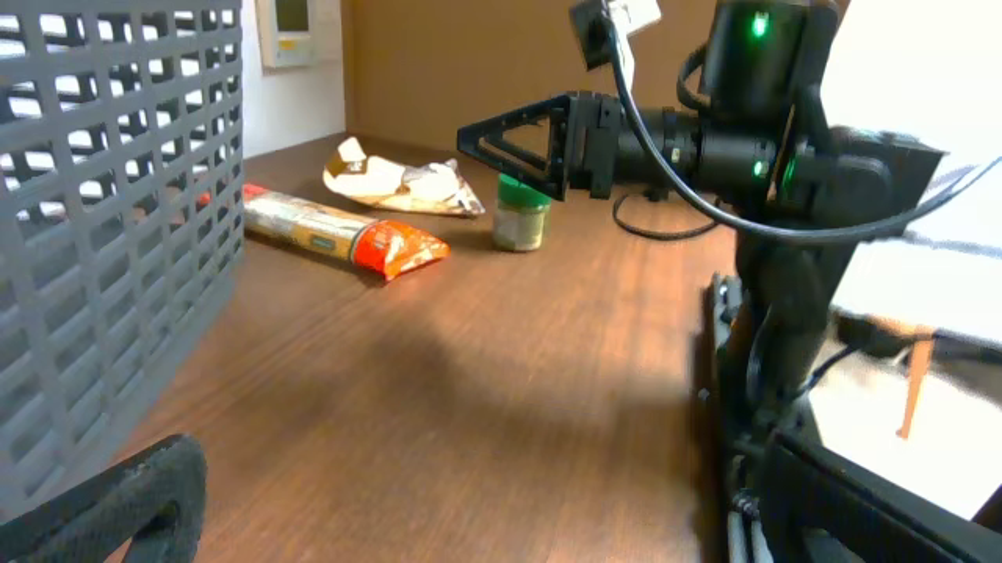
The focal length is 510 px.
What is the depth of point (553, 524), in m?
0.300
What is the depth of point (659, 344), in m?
0.485
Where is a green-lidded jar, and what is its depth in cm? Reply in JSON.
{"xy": [520, 213], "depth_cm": 60.6}
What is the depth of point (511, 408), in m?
0.383
